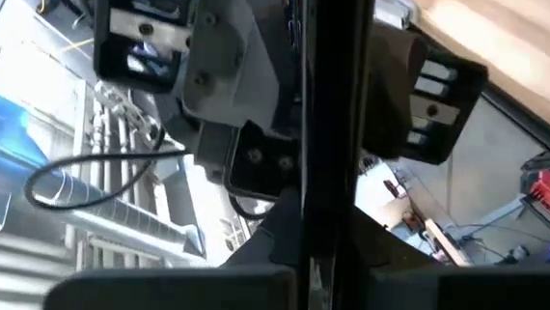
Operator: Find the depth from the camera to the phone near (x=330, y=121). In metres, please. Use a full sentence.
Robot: The distance between the lens and the phone near (x=330, y=121) is 0.06 metres.
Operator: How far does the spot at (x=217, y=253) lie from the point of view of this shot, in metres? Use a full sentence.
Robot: Seen from the camera, the spot at (x=217, y=253) lies at a depth of 3.99 metres.
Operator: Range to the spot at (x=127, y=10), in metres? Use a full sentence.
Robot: As far as I can tell, the spot at (x=127, y=10) is 0.15 metres from the camera.
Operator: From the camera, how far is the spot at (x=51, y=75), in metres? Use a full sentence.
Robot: The distance from the camera to the spot at (x=51, y=75) comes out to 3.58 metres.
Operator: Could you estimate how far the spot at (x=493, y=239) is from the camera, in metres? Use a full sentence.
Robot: The z-distance from the camera to the spot at (x=493, y=239) is 2.63 metres.
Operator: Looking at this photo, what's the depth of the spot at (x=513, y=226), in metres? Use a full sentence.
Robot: The distance from the camera to the spot at (x=513, y=226) comes out to 2.57 metres.
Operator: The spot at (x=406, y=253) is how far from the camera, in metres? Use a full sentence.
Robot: Looking through the camera, the spot at (x=406, y=253) is about 0.06 metres away.
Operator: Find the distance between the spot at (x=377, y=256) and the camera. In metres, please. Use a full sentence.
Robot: The spot at (x=377, y=256) lies at roughly 0.06 metres from the camera.
